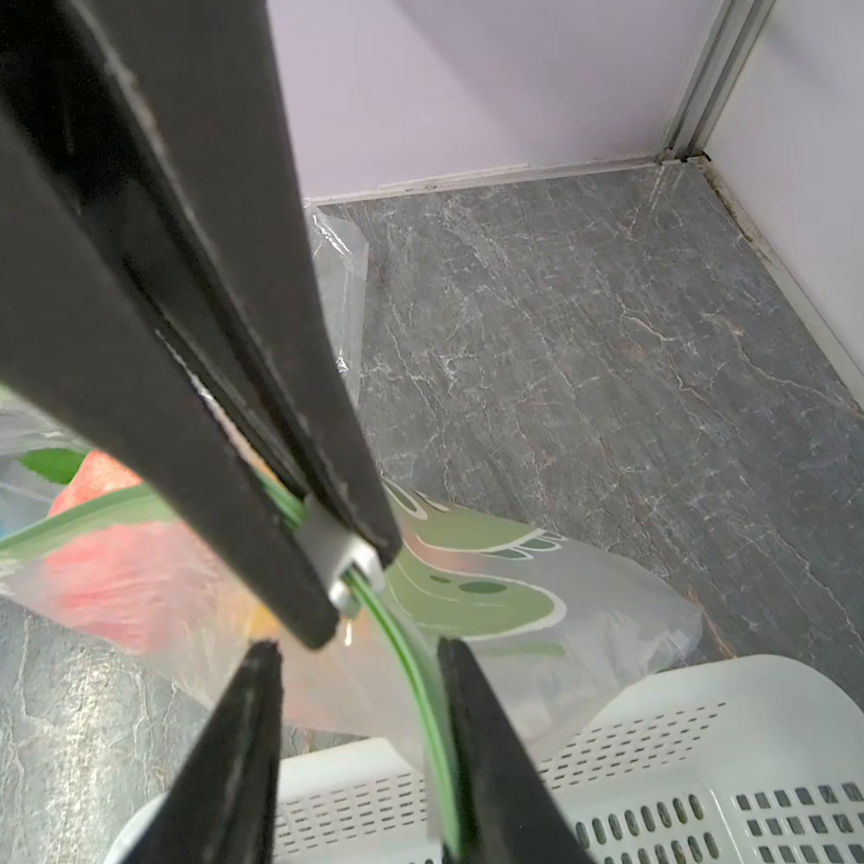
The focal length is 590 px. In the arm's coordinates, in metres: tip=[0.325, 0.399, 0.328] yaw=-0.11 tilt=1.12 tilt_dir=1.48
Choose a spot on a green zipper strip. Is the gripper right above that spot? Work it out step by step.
Green zipper strip: at (422, 707)
Going straight down, the gripper lands at: (366, 776)
Error right in the image ≈ 0.010 m
Error up in the image ≈ -0.006 m, after correcting for the viewing angle (in raw pixels, the point is above the landing spot)
Image right, in the arm's axes = (cos(yaw), sin(yaw)) = (cos(-0.11), sin(-0.11)) = (0.994, -0.110)
Image up, in the arm's axes = (-sin(yaw), cos(yaw)) = (0.110, 0.994)
Move = error right × image right + error up × image up = 0.010 × (0.994, -0.110) + (-0.006) × (0.110, 0.994) = (0.009, -0.007) m
Goal = tip + move = (0.325, 0.399) + (0.009, -0.007) = (0.334, 0.392) m
Length of the move = √(0.009² + (-0.007)²) = 0.011 m
Lined up (within 0.02 m)? 0.011 < 0.02, so yes
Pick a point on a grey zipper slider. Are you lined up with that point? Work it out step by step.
Grey zipper slider: at (339, 554)
Going straight down, the gripper lands at: (366, 776)
Error right in the image ≈ -0.001 m
Error up in the image ≈ 0.012 m
Image right, in the arm's axes = (cos(yaw), sin(yaw)) = (cos(-0.11), sin(-0.11)) = (0.994, -0.110)
Image up, in the arm's axes = (-sin(yaw), cos(yaw)) = (0.110, 0.994)
Move = error right × image right + error up × image up = -0.001 × (0.994, -0.110) + 0.012 × (0.110, 0.994) = (0.000, 0.012) m
Goal = tip + move = (0.325, 0.399) + (0.000, 0.012) = (0.325, 0.411) m
Length of the move = √(0.000² + 0.012²) = 0.012 m
Lined up (within 0.02 m)? 0.012 < 0.02, so yes
